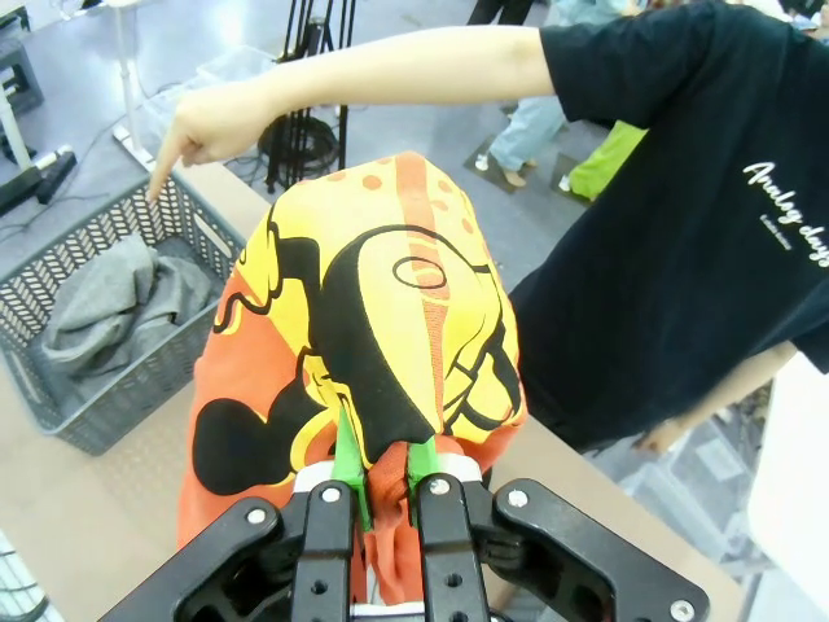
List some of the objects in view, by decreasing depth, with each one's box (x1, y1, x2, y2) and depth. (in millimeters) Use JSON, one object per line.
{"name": "clear plastic bin", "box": [197, 45, 275, 83], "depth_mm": 2127}
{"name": "black tripod", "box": [259, 0, 356, 193], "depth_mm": 1973}
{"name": "clear plastic bin", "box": [663, 420, 753, 534], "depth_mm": 1601}
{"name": "gray cloth", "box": [41, 235, 211, 399], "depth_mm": 460}
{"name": "gray plastic basket", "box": [0, 178, 245, 455], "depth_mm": 398}

